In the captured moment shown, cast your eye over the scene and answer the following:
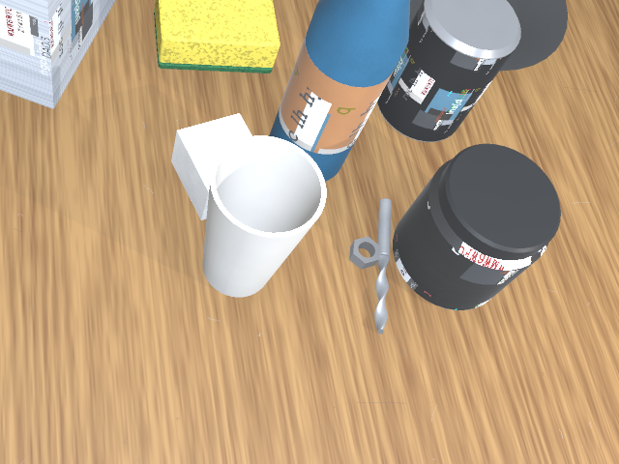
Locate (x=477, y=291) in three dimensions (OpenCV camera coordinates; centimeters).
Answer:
(11.3, 4.0, 50.9)

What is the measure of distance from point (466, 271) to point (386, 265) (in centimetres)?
6.8

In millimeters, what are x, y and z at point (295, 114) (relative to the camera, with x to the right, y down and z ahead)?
(-9, -79, 508)

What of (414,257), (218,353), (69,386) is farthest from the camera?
(414,257)

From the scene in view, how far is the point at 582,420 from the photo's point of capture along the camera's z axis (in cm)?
52.9

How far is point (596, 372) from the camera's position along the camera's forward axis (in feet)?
1.806

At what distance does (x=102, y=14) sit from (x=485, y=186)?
1.029 feet

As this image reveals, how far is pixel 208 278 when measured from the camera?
502mm

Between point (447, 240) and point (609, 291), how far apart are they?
0.186 m

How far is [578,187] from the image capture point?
0.631 m

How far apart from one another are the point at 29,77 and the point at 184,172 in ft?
0.397

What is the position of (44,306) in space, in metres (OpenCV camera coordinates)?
(-0.164, 0.046, 0.470)

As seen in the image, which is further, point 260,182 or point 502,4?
point 502,4

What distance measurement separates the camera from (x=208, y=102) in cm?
57.4

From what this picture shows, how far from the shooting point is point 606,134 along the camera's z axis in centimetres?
66.9

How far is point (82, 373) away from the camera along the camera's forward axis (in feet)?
1.499

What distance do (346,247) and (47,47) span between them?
0.241m

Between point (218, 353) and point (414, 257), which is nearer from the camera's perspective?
point (218, 353)

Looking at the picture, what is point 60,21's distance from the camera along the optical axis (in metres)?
0.482

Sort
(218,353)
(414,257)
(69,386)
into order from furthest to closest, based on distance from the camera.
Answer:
(414,257) > (218,353) > (69,386)

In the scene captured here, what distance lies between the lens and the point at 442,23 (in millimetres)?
519

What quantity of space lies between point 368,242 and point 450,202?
87mm
